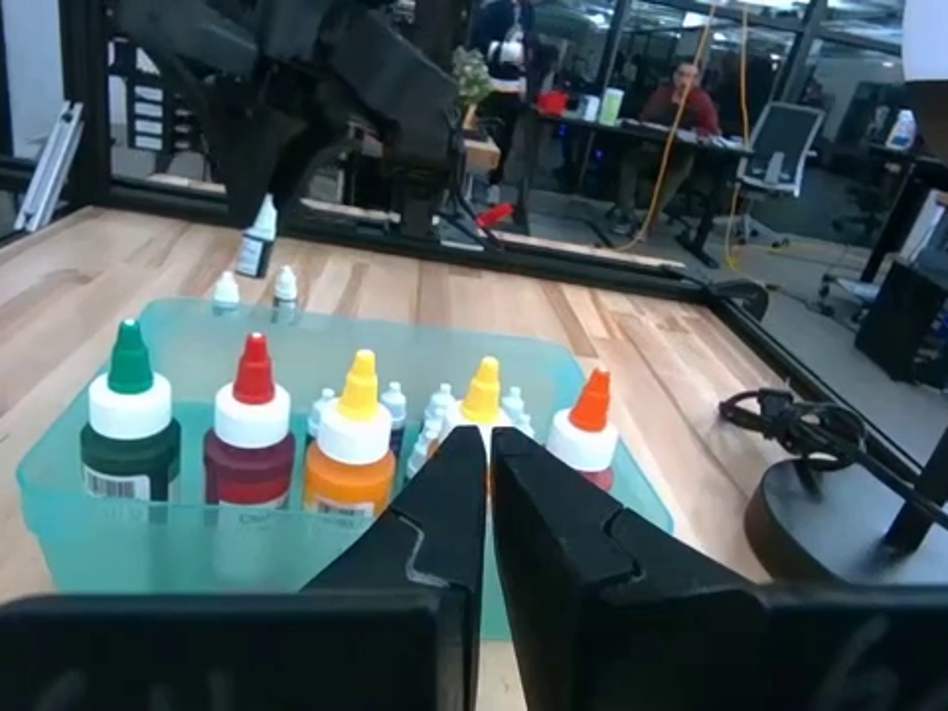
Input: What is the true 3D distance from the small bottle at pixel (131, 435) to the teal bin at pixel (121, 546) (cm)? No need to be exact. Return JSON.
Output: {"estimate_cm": 4}
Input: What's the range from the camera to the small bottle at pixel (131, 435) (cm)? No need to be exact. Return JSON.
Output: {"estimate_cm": 22}
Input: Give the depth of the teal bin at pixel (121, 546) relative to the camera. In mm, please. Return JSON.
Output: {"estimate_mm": 219}
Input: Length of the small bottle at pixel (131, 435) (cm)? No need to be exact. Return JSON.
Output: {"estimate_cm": 6}
